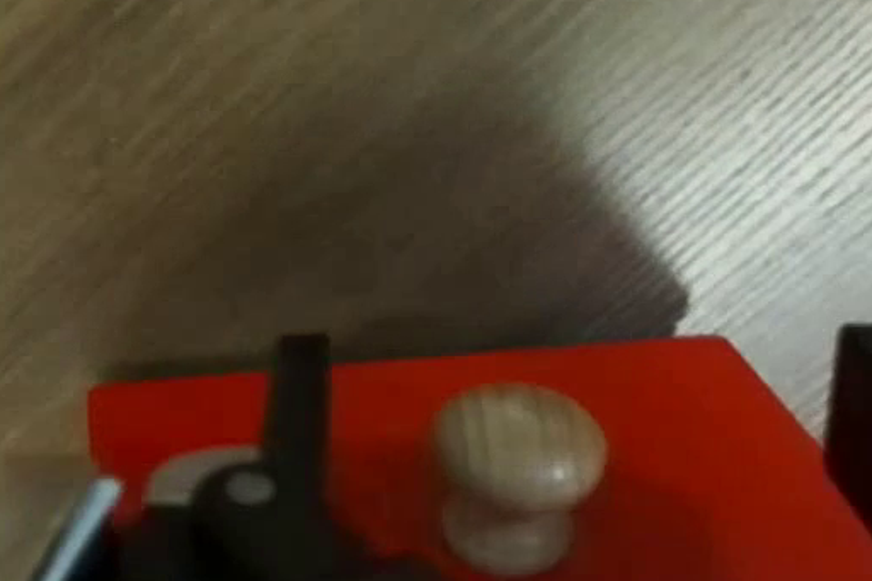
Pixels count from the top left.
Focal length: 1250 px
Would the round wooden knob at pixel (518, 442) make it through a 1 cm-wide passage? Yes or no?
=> No.
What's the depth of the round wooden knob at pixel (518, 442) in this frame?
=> Approx. 0.172 m.
